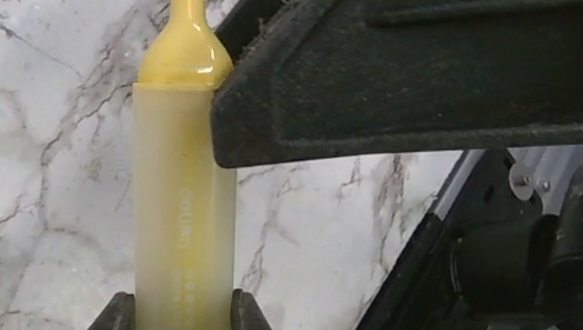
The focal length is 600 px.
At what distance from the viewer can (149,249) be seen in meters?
0.133

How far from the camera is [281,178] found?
34.7 centimetres

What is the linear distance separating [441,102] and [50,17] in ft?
0.744

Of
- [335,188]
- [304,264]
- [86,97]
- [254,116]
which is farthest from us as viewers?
[335,188]

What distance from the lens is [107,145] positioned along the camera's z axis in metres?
0.285

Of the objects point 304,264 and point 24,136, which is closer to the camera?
point 24,136

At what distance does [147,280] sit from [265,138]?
47 mm

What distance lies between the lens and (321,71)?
111mm

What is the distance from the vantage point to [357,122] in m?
0.114

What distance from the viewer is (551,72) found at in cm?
11.4

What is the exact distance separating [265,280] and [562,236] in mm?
159

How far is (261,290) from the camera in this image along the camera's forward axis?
0.324 meters

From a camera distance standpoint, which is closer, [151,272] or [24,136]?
[151,272]

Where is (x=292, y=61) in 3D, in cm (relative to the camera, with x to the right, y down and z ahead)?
(0.0, -1.8, 11.0)

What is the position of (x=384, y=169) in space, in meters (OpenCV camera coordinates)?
(0.059, 0.004, 0.401)

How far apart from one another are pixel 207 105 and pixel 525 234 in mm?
297

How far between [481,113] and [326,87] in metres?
0.028

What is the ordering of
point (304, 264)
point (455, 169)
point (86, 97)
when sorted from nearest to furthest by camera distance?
1. point (86, 97)
2. point (304, 264)
3. point (455, 169)

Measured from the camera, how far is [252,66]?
109 mm

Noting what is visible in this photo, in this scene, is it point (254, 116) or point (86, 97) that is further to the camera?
point (86, 97)

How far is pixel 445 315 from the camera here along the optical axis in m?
0.395

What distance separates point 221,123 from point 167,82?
0.022 m

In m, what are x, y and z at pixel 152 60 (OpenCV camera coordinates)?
(-0.030, -0.023, 0.129)
